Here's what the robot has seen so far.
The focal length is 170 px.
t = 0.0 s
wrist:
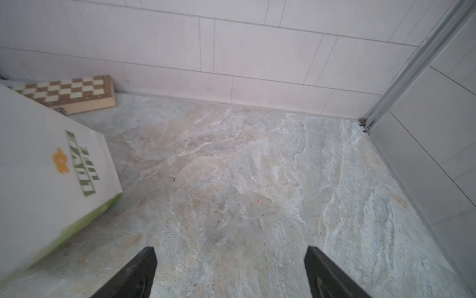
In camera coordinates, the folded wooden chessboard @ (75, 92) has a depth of 433 mm.
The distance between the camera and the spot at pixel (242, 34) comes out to 448 mm.
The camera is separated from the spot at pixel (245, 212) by 312 mm.
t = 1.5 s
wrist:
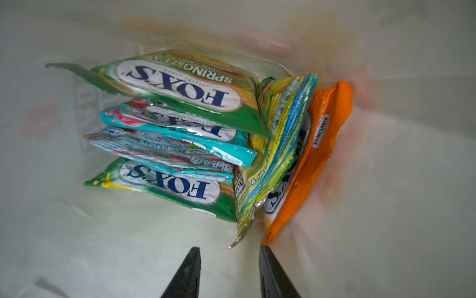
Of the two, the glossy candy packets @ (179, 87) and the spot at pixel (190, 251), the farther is the glossy candy packets @ (179, 87).
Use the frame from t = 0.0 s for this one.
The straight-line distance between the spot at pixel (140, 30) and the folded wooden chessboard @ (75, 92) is 227 mm.
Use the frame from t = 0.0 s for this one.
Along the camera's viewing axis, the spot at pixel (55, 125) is 182 mm out.
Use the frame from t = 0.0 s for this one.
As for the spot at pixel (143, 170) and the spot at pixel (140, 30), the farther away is the spot at pixel (140, 30).
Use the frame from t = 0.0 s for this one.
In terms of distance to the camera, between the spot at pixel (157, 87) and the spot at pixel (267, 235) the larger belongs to the spot at pixel (157, 87).
